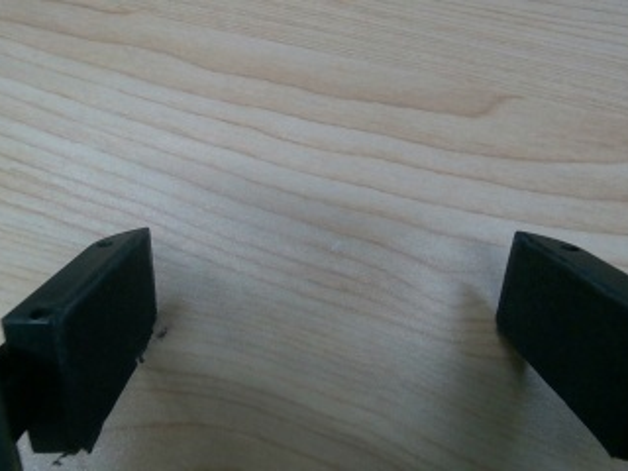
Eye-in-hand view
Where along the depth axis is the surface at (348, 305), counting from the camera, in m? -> 0.110 meters.
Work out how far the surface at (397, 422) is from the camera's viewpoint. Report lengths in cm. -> About 9.8 centimeters from the camera.
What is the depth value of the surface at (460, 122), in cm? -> Looks like 13.9 centimeters.
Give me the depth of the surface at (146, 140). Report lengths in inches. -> The camera is 5.1 inches from the surface at (146, 140).
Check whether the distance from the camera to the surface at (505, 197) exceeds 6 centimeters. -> yes
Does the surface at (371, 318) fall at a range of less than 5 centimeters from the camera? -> no
